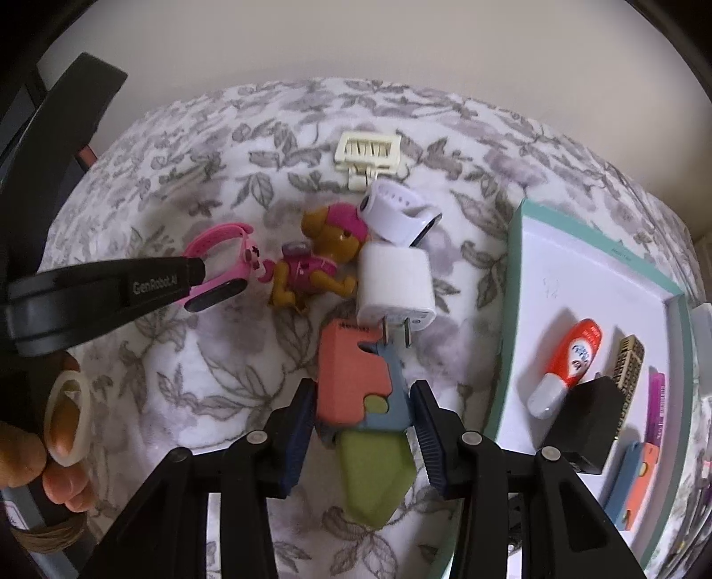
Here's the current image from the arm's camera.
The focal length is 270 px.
Measured from the camera, the point at (565, 146) is 23.0 cm away.
The point at (274, 152) has a depth from the camera of 23.5 cm.
Measured in 3D, the distance from the point at (507, 291) to the point at (353, 161) is 14.7 cm.
The camera is separated from the point at (353, 161) by 18.9 cm.
The point at (410, 255) has a depth from the camera of 14.7 cm.
Of the two, the point at (525, 329) and the point at (189, 188), the one nearest the camera is the point at (525, 329).
The distance from the camera to the point at (507, 291) is 16.1 cm.
